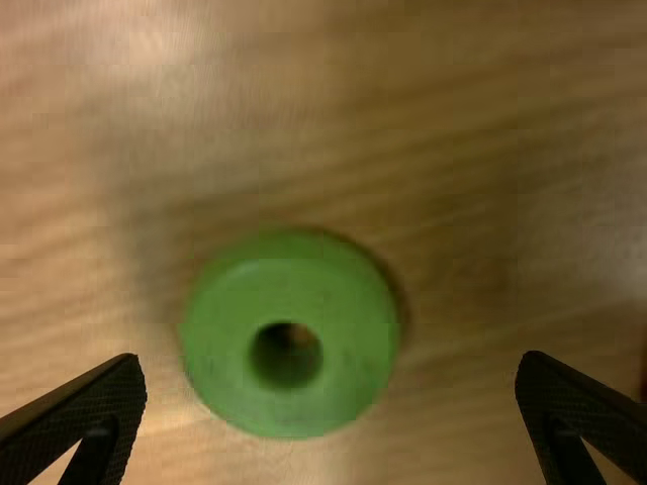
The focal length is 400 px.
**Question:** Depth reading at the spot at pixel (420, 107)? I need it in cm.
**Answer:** 9.3

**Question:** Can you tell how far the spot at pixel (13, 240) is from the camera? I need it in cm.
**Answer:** 10.2

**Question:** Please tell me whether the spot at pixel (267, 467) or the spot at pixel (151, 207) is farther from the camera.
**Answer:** spot at pixel (267, 467)

